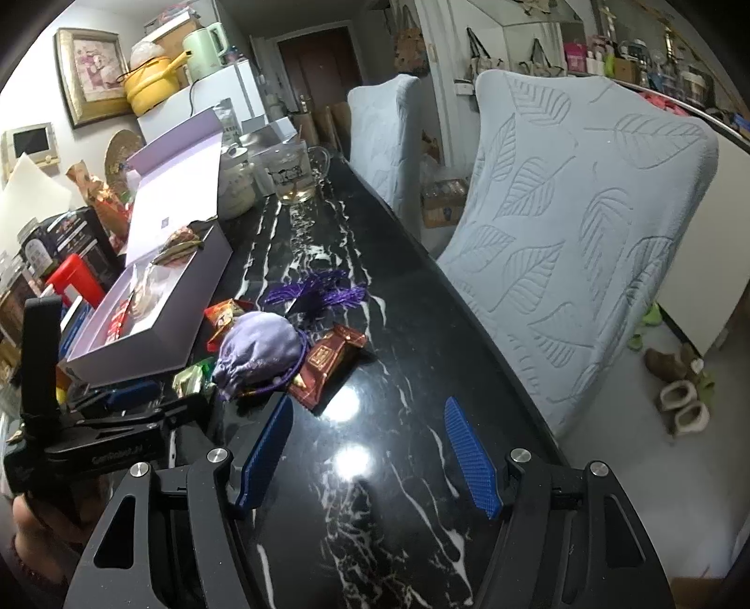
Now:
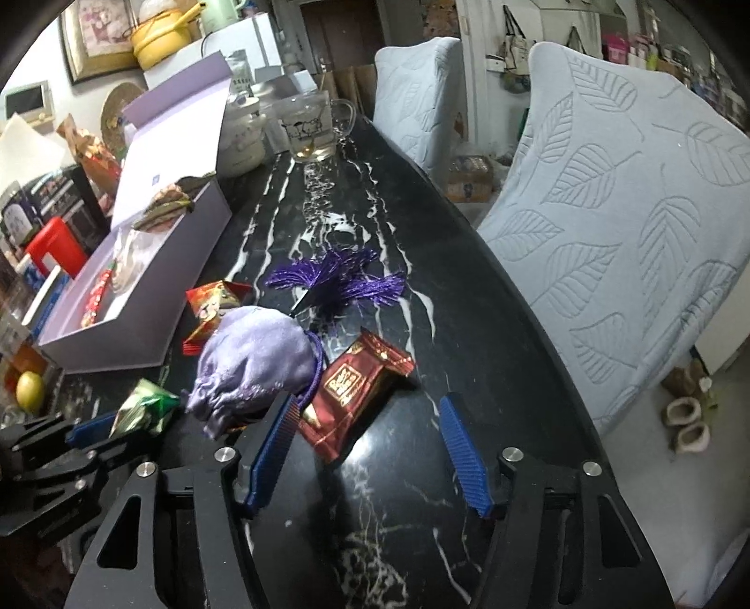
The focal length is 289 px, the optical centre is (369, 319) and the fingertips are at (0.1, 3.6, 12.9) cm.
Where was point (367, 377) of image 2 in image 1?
[335, 350]
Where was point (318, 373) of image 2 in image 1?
[303, 353]
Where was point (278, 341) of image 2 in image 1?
[276, 331]
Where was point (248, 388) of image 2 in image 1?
[255, 361]
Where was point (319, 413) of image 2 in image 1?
[305, 378]
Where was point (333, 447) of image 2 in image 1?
[314, 398]
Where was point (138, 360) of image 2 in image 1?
[164, 366]
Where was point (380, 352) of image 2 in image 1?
[345, 335]
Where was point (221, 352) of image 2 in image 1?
[237, 339]
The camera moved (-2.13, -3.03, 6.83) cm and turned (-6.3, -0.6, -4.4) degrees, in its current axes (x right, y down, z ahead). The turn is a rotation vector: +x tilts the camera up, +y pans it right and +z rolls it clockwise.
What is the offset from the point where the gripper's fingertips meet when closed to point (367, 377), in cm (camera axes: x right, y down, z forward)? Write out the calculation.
Same point in image 1: (335, 350)
Lens distortion: small
Corrected for the turn = (335, 350) rotated by (6.3, 0.6, 4.4) degrees = (337, 316)
Disparity in y = 316 - 377 = -61 px
Pixels from centre = 316 - 319 = -3 px
Depth = (focal length * move down - pixels from centre * move ahead) / disparity = (289 * (-3.03) - (-3) * 6.83) / (-61) = (-875.67 - (-20.49)) / (-61) = -855.18 / (-61) = 14.0 cm
Right of the camera = (x - centre x) * depth / focal length = (367 - 369) * 14.0 / 289 = -0.1 cm
Down from the camera = (y - centre y) * depth / focal length = (377 - 319) * 14.0 / 289 = 2.8 cm
From the fingertips = (right, down, depth) - fingertips = (-0.1, 2.8, 14.0) - (0.1, 3.6, 12.9) = (-0.2, -0.8, 1.1) cm
Is that point where the fingertips would close? maybe
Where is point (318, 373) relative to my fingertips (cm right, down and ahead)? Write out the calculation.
Same point in image 1: (303, 353)
Lens distortion: small
Corrected for the turn = (303, 353) rotated by (6.3, 0.6, 4.4) degrees = (305, 316)
Disparity in y = 316 - 373 = -57 px
Pixels from centre = 316 - 319 = -3 px
Depth = (focal length * move down - pixels from centre * move ahead) / disparity = (289 * (-3.03) - (-3) * 6.83) / (-57) = (-875.67 - (-20.49)) / (-57) = -855.18 / (-57) = 15.0 cm
Right of the camera = (x - centre x) * depth / focal length = (318 - 369) * 15.0 / 289 = -2.6 cm
Down from the camera = (y - centre y) * depth / focal length = (373 - 319) * 15.0 / 289 = 2.8 cm
From the fingertips = (right, down, depth) - fingertips = (-2.6, 2.8, 15.0) - (0.1, 3.6, 12.9) = (-2.7, -0.8, 2.1) cm
Is that point where the fingertips would close? no
